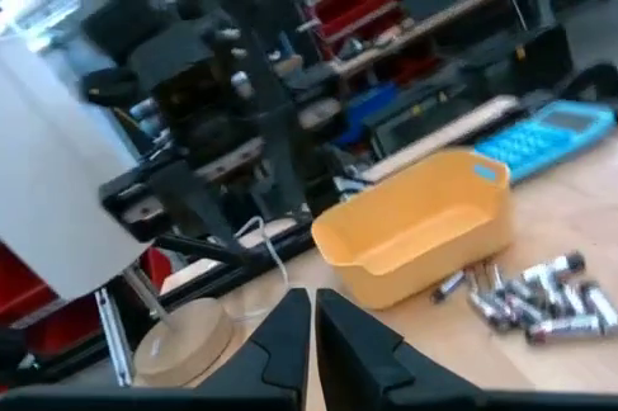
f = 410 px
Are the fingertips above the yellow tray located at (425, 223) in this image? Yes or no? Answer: No
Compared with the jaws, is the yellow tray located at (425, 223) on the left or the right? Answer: Right
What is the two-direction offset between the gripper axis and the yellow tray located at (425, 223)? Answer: 6.9 in right, 4.4 in down
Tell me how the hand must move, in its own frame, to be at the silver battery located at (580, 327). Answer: 8.5 in right, 4.6 in down, 6.3 in forward
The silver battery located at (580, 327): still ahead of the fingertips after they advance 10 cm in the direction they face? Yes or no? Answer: Yes
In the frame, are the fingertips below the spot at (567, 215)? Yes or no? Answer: Yes
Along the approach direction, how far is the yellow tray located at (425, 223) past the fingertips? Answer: 14.8 in
